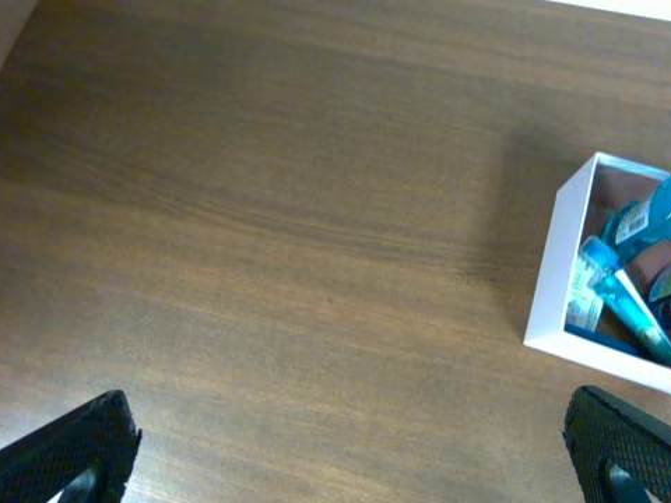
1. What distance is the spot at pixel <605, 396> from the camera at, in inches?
The depth is 3.3 in.
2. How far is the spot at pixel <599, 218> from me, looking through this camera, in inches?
20.0 in from the camera.
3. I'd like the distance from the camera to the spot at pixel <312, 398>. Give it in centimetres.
46.6 cm.
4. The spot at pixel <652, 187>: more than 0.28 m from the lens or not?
Yes.
